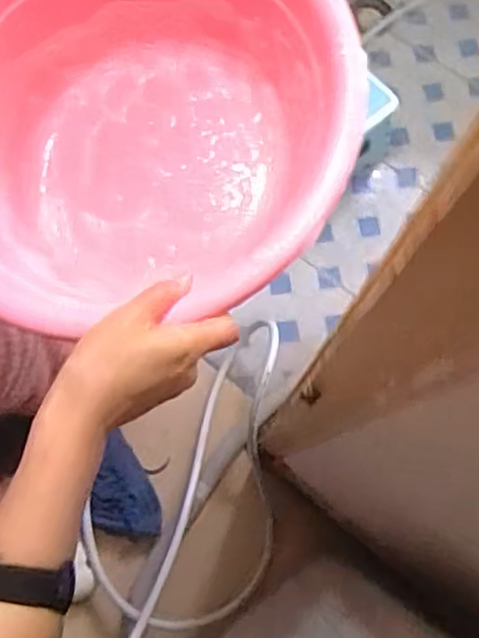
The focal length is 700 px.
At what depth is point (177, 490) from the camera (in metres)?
1.371

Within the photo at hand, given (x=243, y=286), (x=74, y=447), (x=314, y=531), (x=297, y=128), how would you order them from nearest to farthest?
(x=74, y=447), (x=243, y=286), (x=297, y=128), (x=314, y=531)

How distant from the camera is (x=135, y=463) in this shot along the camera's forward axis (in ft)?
4.284

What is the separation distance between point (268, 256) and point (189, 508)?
0.946 m

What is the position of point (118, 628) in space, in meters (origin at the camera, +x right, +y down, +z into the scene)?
(-0.203, 0.513, 1.211)

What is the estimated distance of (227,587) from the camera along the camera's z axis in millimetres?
1278

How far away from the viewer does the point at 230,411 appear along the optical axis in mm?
1363

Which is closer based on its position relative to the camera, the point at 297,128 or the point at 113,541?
the point at 297,128

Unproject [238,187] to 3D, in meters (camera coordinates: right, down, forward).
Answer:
(-0.002, -0.123, 0.643)

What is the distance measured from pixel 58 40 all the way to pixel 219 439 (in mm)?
887

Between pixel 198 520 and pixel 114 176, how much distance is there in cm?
83.1

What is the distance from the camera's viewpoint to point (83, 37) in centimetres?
64.1

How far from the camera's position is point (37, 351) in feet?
2.853

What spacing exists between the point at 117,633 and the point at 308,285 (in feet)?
2.316

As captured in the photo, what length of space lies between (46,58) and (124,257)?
20.5 centimetres

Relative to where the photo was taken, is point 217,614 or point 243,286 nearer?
point 243,286

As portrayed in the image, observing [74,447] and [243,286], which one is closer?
[74,447]

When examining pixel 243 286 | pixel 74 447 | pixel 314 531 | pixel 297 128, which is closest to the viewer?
pixel 74 447

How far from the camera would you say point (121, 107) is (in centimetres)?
67.5

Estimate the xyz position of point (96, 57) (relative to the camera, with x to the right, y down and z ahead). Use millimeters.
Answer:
(-140, -255, 662)

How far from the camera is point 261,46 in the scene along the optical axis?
61.1 cm

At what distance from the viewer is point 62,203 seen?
665 millimetres

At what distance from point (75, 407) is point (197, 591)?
0.949 m
